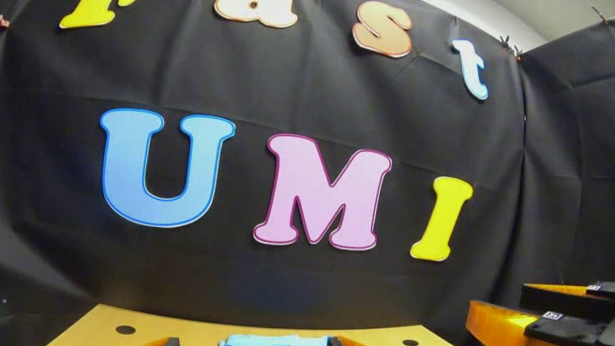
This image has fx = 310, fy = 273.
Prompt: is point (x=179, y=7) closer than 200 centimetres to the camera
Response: yes

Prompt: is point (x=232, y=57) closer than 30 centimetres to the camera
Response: no

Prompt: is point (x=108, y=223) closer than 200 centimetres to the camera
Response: yes

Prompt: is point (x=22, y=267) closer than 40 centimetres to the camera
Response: no

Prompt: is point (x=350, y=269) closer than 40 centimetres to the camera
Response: no

